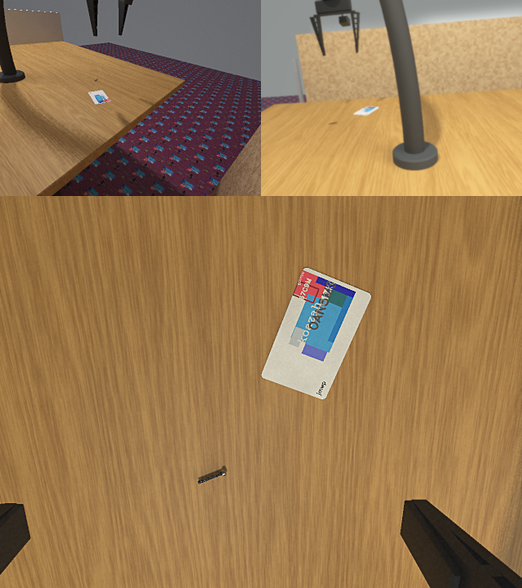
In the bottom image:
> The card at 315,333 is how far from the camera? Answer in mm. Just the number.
284
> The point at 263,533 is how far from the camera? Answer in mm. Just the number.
335
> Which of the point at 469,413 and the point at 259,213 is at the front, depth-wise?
point at 259,213
